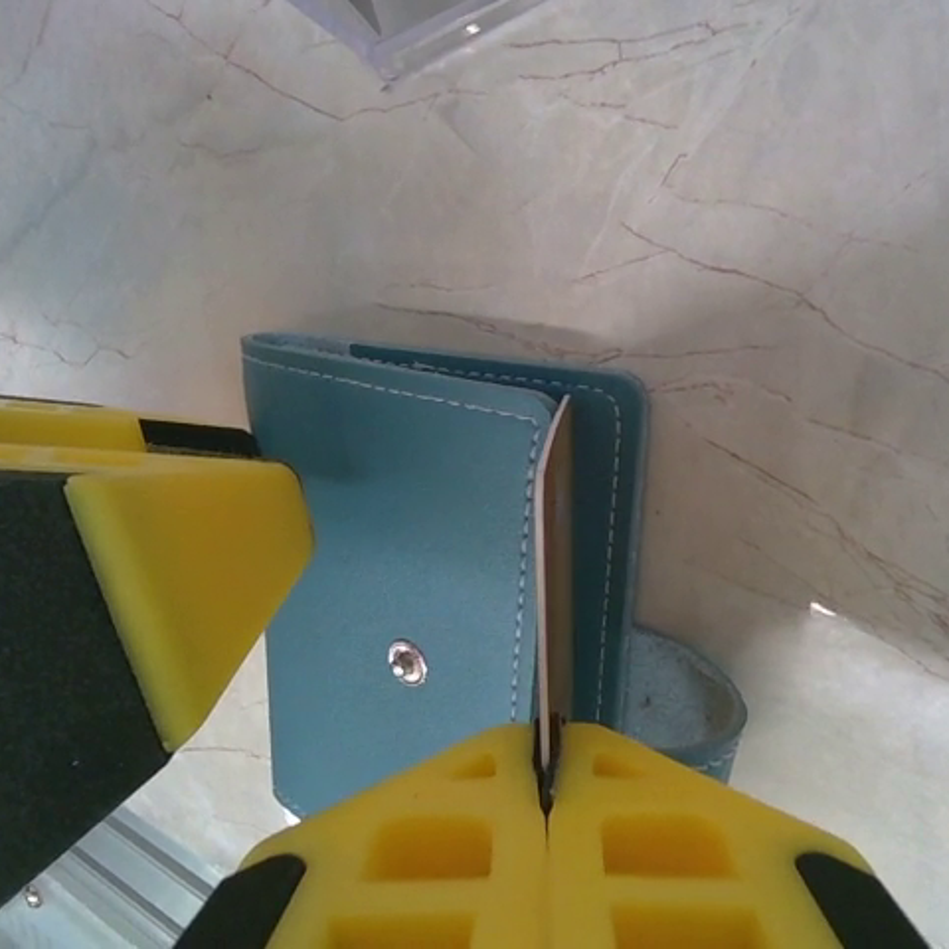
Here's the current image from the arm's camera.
left or right for the wallet near (406,637) Left.
Report the depth value at the wallet near (406,637). Report lengths in centimetres. 13.6 cm.
